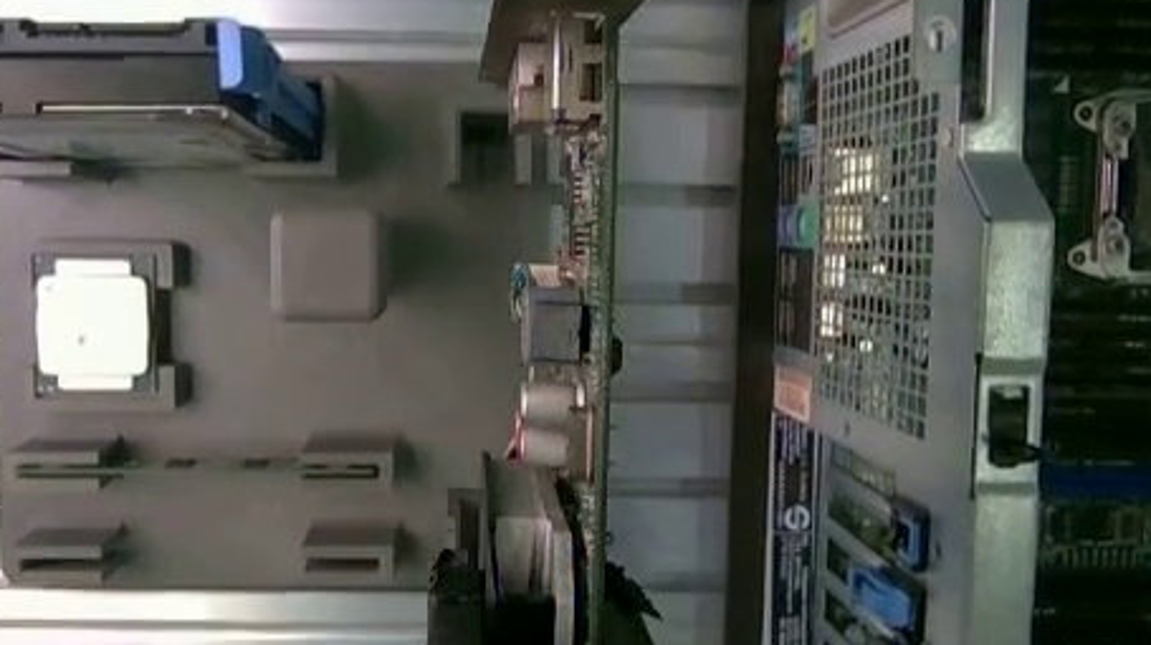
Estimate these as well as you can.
Q1. How wide is the square block at (327, 259), for grasping purposes? I need it in mm. Format: JSON
A1. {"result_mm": 28}

Q2. Estimate the distance from the camera to the square block at (327, 259). I need it in mm. Format: JSON
A2. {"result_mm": 254}

